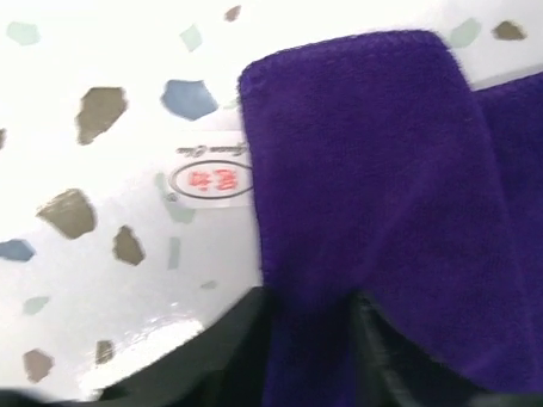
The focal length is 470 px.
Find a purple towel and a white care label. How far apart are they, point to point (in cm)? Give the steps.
Purple towel: pixel (522, 220), depth ≈ 15.5 cm
White care label: pixel (209, 174), depth ≈ 14.2 cm
Gap in the image plane ≈ 10.2 cm
Depth gap = 15.5 - 14.2 = 1.3 cm
Total distance = √(gap in the image plane² + depth gap²) = √(10.2² + 1.3²) = 10.3 cm
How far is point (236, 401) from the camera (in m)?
0.089
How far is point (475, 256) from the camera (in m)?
0.153
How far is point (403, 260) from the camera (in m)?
0.151
